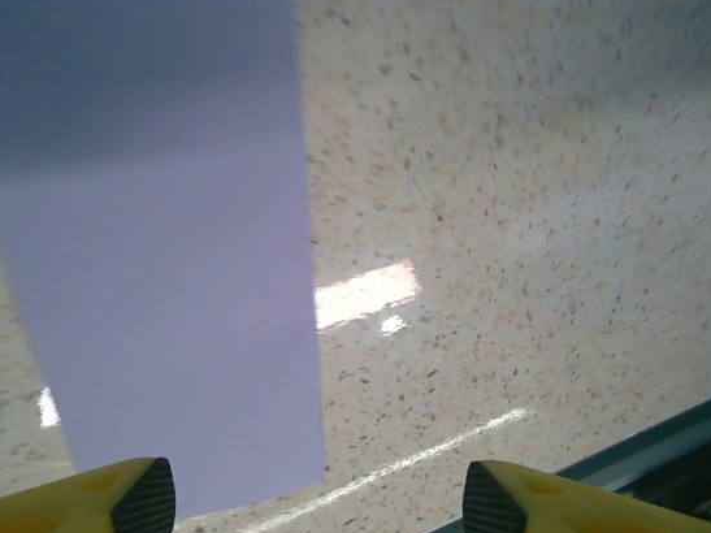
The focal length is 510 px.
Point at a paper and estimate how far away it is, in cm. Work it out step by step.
Location: (155, 221)
Opposite edges: (2, 255), (309, 234)
Apparent size = sqrt((309 - 2)^2 + (255 - 234)^2) = 308 px
Actual size: about 10.2 cm
Depth = focal length * actual size / apparent size = 510 * 10.2 / 308 = 16.9 cm
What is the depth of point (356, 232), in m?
0.194
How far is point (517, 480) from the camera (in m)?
0.078
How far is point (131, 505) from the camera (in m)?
0.075
